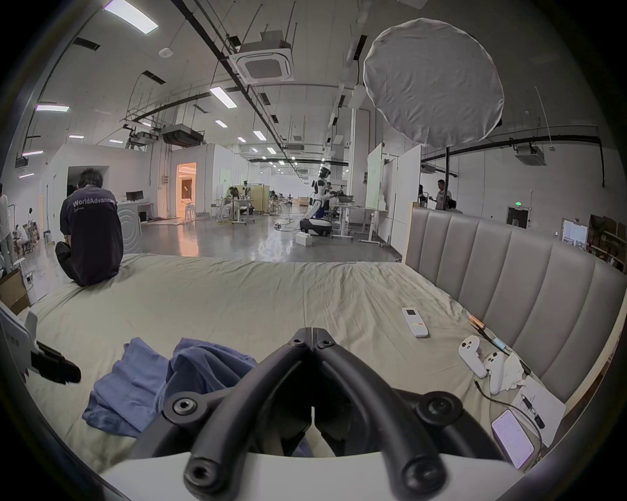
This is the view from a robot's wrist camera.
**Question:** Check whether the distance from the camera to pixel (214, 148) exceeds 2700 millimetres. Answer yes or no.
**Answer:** yes

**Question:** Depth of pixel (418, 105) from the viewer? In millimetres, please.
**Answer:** Close to 738 millimetres.

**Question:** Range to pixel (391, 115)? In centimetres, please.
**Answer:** The camera is 90.5 centimetres from pixel (391, 115).

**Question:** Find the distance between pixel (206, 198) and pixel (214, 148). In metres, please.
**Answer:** approx 2.004 metres

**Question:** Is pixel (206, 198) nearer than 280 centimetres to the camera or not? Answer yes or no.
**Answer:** no

